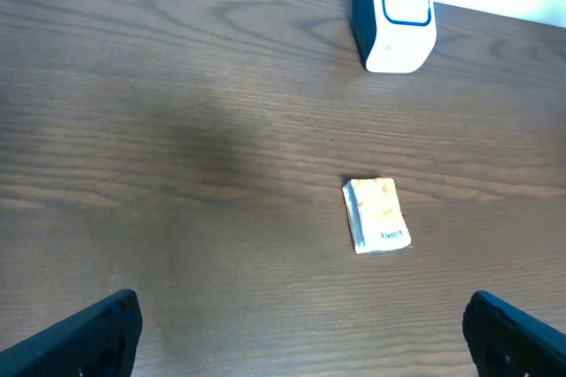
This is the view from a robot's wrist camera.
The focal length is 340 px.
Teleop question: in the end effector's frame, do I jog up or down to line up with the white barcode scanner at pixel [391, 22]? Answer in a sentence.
In gripper coordinates, the vertical direction toward the white barcode scanner at pixel [391, 22] is up.
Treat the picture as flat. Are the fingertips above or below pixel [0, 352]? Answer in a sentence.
In the picture, the fingertips are above pixel [0, 352].
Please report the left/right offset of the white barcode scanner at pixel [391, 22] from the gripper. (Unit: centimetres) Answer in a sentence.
To be in line with the white barcode scanner at pixel [391, 22], the fingertips should slide 10.6 cm to the right.
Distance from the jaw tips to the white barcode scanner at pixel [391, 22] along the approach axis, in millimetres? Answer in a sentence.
The remaining forward travel before the fingers are even with the white barcode scanner at pixel [391, 22] is 380 mm.
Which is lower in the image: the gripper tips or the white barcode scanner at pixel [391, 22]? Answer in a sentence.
The gripper tips are lower in the image.
